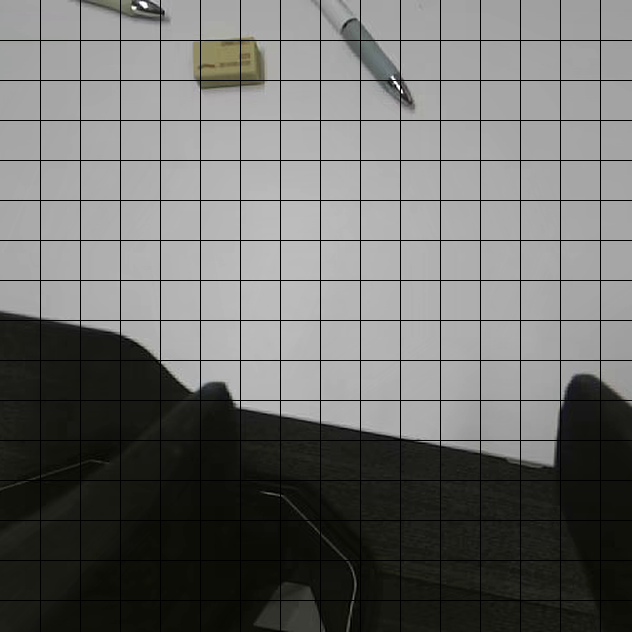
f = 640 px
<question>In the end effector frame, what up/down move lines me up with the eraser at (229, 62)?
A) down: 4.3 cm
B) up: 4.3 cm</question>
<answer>B</answer>
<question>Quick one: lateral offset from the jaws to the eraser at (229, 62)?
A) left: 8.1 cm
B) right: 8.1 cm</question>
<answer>A</answer>
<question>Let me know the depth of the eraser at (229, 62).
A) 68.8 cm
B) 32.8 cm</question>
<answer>B</answer>
